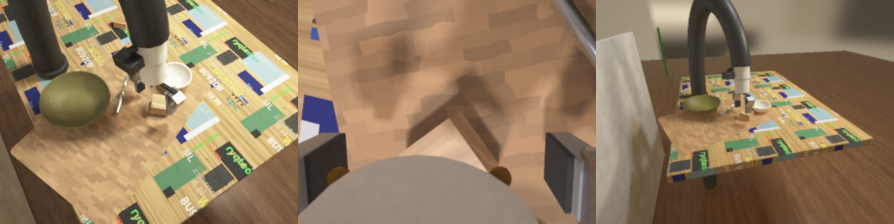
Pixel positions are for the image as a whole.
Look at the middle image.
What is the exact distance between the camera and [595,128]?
146mm

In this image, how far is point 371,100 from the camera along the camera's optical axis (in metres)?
0.181

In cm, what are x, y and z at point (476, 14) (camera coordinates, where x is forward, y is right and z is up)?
(15.4, 1.7, 5.7)

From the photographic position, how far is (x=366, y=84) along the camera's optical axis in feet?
0.590

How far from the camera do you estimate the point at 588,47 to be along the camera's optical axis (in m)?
0.131

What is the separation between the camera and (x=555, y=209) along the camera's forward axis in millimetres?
159

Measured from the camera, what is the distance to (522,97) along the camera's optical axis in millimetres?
154

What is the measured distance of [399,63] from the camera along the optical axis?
0.172 meters

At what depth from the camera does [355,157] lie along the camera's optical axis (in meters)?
0.190

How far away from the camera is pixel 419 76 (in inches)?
6.66

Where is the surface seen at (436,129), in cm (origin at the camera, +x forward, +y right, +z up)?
(14.3, -0.6, -0.9)

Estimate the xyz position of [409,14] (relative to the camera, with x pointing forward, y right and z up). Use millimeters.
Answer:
(165, -23, 60)
